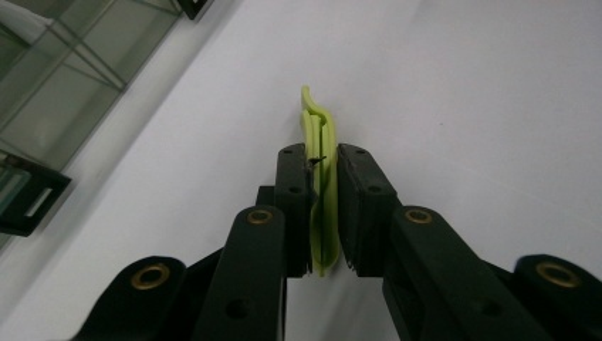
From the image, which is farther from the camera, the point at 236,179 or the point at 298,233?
the point at 236,179

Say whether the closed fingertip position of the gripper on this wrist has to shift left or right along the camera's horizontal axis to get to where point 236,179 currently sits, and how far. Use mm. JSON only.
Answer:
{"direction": "left", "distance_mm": 36}

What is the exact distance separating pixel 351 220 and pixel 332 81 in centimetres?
7.7

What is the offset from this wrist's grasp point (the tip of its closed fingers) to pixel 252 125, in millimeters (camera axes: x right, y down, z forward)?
(-31, -27, 19)

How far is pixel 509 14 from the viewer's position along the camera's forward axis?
0.137 meters

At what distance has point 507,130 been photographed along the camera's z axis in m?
0.120

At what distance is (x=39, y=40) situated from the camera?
10.3 cm

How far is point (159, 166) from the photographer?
0.428ft

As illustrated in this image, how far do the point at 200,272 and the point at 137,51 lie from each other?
122mm

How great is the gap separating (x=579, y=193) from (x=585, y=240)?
17 mm

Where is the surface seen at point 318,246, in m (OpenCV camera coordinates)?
(0.005, 0.022, 0.091)

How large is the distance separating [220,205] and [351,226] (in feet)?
0.205

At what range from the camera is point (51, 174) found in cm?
12.0

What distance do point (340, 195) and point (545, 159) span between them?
85 millimetres

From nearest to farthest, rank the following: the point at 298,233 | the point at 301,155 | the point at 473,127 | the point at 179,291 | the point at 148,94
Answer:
the point at 179,291, the point at 298,233, the point at 301,155, the point at 473,127, the point at 148,94

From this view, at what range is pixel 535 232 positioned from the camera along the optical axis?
4.21 inches

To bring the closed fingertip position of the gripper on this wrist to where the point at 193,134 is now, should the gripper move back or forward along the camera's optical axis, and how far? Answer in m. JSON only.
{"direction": "forward", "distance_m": 0.020}

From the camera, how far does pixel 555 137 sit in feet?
0.384

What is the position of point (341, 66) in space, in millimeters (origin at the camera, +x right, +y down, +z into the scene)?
(18, -47, 137)

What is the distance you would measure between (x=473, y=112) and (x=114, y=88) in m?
0.155

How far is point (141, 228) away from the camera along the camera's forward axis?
0.402ft

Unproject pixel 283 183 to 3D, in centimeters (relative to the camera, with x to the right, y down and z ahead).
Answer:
(-0.4, 0.3, 7.8)

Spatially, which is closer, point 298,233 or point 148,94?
point 298,233

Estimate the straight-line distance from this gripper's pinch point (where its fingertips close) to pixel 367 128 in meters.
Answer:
0.033

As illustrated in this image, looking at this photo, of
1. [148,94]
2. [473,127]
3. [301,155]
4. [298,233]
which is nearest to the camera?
[298,233]

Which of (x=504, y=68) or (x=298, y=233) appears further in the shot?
(x=504, y=68)

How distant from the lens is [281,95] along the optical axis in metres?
0.136
